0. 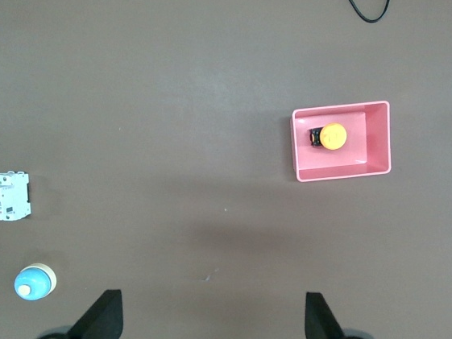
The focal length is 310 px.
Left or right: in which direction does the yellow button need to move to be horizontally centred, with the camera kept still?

Left.

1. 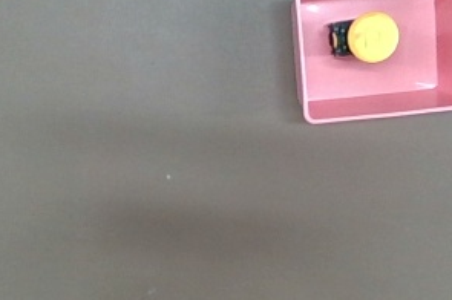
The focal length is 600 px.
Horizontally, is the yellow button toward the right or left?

Right.

